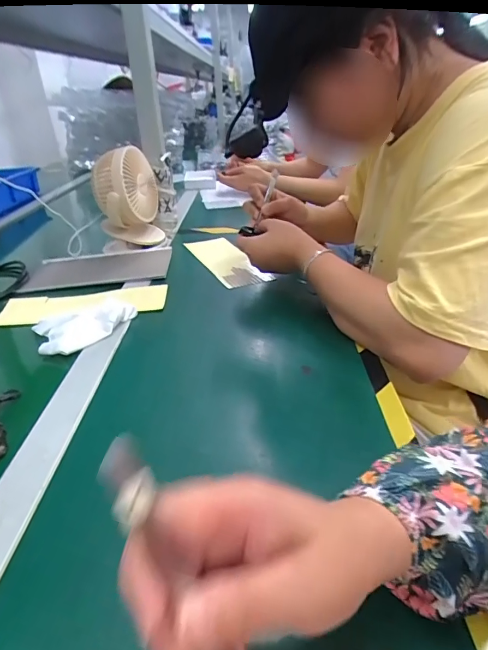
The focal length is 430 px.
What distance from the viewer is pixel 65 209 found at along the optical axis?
1455mm

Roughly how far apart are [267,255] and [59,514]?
41.5cm

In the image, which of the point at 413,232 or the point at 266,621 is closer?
the point at 266,621

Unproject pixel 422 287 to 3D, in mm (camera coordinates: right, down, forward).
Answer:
(184, -38, 441)

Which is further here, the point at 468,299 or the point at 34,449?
the point at 468,299

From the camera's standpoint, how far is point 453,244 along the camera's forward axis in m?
0.436

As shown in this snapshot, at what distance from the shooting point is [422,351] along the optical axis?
17.60 inches

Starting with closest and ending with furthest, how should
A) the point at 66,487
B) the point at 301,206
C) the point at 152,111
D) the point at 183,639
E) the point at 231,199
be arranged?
the point at 183,639 → the point at 66,487 → the point at 301,206 → the point at 152,111 → the point at 231,199

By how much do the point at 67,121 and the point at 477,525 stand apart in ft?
6.569

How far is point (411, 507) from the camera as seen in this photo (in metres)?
0.221

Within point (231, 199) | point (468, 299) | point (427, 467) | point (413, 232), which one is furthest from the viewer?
point (231, 199)

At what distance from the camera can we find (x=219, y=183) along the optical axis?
130.5cm

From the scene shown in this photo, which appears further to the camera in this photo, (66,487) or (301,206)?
(301,206)

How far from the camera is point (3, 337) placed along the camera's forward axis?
0.582 m

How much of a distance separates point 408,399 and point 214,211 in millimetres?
734

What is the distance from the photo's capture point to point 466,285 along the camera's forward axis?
1.403ft

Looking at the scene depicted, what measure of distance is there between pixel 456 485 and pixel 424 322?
23.2 cm

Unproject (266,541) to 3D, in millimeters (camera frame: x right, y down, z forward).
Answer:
(9, 85, 169)

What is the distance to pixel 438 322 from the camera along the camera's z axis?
1.416 ft

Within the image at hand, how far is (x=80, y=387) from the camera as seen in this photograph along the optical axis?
1.489 feet

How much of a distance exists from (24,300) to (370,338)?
0.518m

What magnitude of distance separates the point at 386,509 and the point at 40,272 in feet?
2.409

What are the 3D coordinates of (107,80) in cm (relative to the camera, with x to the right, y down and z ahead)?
(-66.4, -118.7, 208.4)
